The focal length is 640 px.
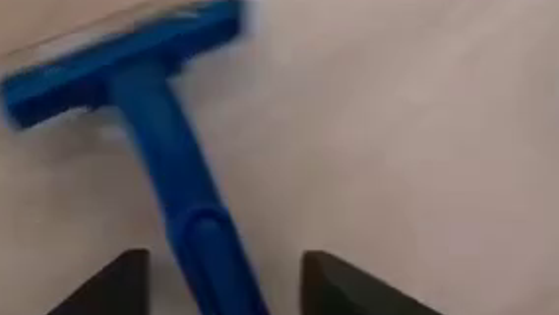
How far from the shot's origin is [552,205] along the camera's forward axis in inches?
5.16

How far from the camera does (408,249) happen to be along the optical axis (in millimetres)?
124

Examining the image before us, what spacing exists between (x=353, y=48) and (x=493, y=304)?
5.7 cm

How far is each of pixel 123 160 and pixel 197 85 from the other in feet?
0.06

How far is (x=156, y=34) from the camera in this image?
95 millimetres

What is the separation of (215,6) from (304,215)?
41 millimetres

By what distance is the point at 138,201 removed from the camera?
0.11 m

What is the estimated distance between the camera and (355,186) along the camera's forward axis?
0.391 ft

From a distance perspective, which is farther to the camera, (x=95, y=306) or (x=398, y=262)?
(x=398, y=262)

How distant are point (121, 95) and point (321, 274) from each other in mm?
40

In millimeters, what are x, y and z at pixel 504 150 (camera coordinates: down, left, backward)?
(-1, -41, -127)

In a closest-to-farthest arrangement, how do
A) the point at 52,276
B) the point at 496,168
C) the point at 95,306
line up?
1. the point at 95,306
2. the point at 52,276
3. the point at 496,168

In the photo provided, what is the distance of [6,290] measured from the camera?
0.338 feet

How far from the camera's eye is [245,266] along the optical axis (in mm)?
102

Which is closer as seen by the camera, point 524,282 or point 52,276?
point 52,276

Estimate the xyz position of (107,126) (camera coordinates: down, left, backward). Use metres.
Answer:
(-0.005, 0.029, -0.105)

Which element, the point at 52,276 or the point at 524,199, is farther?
the point at 524,199

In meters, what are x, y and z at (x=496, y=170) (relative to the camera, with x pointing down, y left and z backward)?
(0.002, -0.039, -0.127)

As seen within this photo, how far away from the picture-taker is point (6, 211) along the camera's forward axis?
10.2cm

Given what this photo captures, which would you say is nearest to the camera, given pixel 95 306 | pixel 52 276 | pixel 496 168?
pixel 95 306

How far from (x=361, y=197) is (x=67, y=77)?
0.186 feet

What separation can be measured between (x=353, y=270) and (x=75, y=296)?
0.135 ft

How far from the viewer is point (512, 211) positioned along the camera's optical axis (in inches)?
5.07
